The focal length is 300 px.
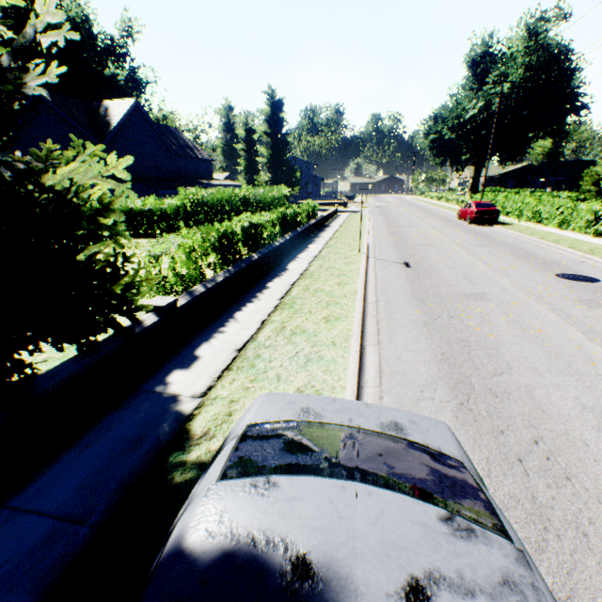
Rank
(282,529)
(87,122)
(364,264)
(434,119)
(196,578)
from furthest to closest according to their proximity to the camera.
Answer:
1. (434,119)
2. (87,122)
3. (364,264)
4. (282,529)
5. (196,578)

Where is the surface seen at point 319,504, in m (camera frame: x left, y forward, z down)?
(-0.08, 1.24, 0.84)

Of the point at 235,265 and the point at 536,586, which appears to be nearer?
the point at 536,586

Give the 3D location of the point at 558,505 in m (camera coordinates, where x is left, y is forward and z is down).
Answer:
(-2.45, 2.86, 1.95)

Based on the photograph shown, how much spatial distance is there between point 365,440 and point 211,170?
49657 millimetres

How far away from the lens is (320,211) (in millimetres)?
39062

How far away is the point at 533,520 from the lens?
274 centimetres

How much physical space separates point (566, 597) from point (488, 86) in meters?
55.1

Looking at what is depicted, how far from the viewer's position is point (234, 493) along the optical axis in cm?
129

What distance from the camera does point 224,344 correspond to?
5.72 meters

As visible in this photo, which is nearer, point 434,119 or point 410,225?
point 410,225

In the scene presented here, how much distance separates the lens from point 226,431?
367cm

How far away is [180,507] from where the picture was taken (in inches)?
110

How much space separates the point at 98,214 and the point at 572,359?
24.8 feet

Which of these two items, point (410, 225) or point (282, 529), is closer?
point (282, 529)

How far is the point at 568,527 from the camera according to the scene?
2.68m

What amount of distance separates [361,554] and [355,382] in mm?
3557

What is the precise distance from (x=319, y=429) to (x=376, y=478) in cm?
65

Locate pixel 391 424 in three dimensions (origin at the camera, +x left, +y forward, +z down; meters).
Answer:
(-0.68, 2.24, 0.92)

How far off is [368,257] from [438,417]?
387 inches

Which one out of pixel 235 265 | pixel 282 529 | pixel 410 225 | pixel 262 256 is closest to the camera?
pixel 282 529

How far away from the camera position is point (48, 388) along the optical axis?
3.44 m

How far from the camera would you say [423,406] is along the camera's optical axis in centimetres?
418
